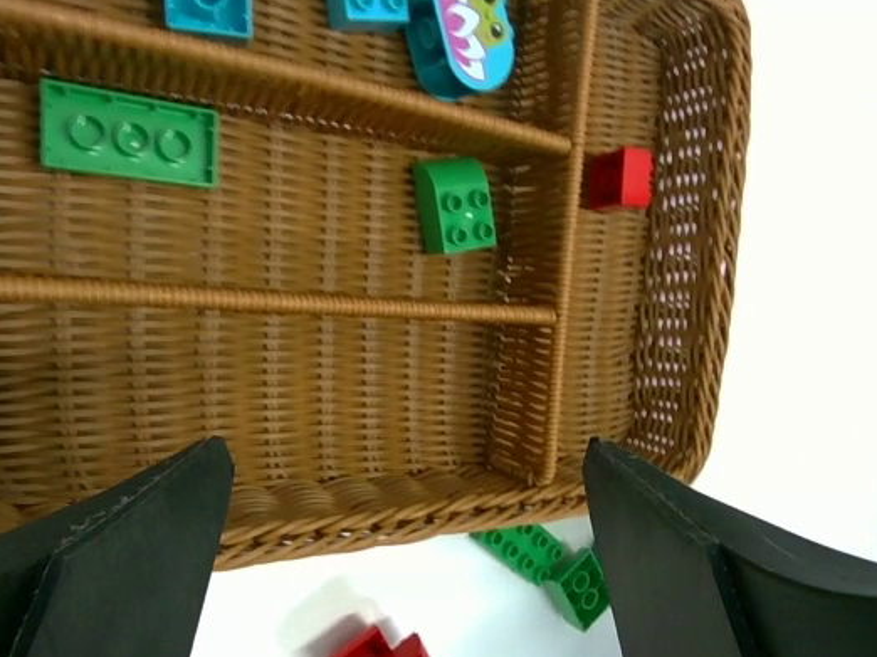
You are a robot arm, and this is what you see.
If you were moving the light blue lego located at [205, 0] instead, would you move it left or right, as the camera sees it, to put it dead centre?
right

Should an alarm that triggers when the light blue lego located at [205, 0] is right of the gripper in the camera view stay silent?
yes

